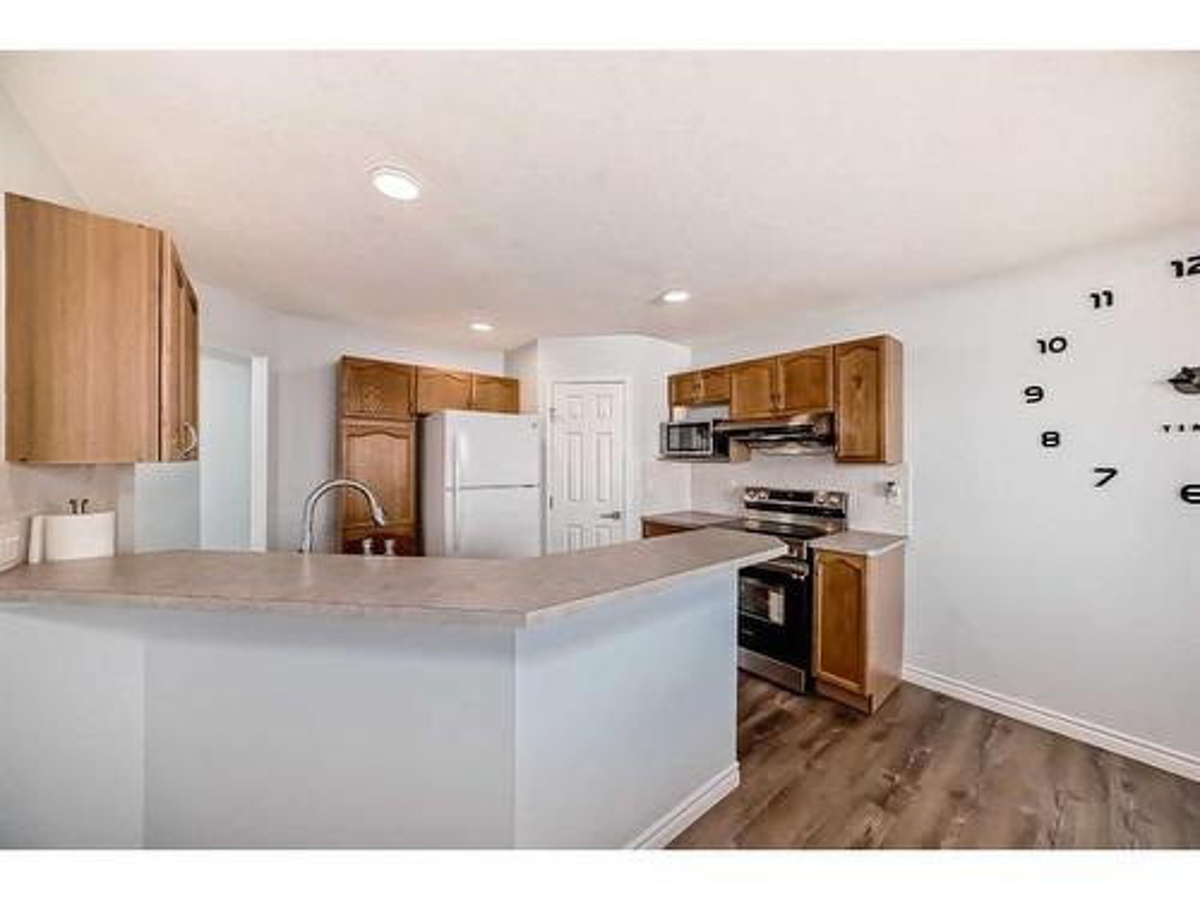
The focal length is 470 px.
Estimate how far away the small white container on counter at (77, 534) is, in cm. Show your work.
Endpoints: (29, 539), (115, 535)
True size ≈ 25.7 cm
Size in pixels = sqrt((115 - 29)^2 + (539 - 535)^2) = 86 px
Distance = focal length * true size / size in pixels = 470 * 25.7 / 86 = 140.5 cm
